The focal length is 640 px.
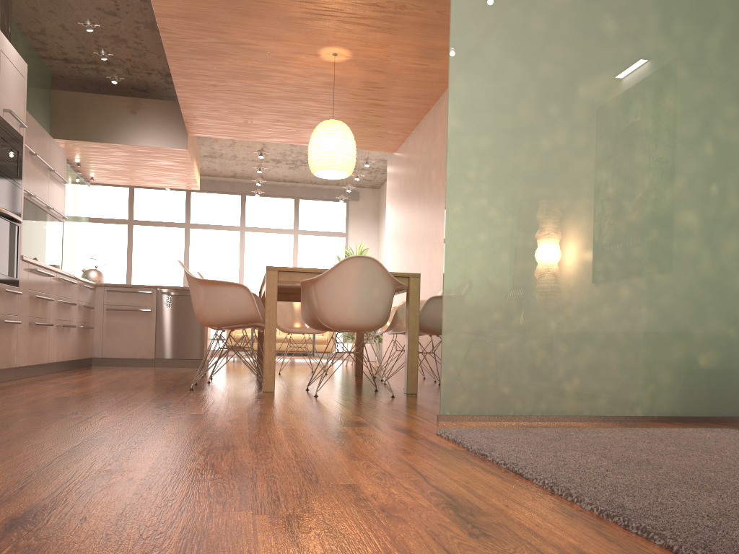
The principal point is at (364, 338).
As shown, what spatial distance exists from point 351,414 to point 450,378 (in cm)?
50

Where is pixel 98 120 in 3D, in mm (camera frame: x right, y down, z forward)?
(-3153, -2592, 7545)

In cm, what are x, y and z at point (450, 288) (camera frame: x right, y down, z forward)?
(38, -22, 281)

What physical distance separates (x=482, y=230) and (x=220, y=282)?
192 centimetres

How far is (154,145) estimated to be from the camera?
25.1 feet

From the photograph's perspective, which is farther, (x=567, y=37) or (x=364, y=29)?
(x=364, y=29)

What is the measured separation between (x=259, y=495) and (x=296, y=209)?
1140 centimetres

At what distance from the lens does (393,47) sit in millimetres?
5296

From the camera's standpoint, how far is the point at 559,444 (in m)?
2.07

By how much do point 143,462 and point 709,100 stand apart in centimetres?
300

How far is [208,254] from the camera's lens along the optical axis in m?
12.1

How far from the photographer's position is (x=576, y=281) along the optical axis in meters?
2.92

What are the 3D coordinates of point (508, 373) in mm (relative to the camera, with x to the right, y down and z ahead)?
(645, 155, 2862)

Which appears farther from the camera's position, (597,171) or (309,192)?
(309,192)

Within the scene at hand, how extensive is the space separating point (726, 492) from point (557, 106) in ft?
6.66

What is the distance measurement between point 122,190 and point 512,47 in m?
10.4

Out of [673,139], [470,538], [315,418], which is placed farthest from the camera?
[673,139]

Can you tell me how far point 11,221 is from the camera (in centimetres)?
437

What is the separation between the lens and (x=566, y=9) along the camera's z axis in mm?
2915

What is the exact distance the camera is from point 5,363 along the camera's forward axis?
434 centimetres

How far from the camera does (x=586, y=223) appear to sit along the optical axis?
2932 millimetres

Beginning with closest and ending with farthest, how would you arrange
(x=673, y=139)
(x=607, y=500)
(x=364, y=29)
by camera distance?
(x=607, y=500)
(x=673, y=139)
(x=364, y=29)

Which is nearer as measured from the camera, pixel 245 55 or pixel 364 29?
pixel 364 29
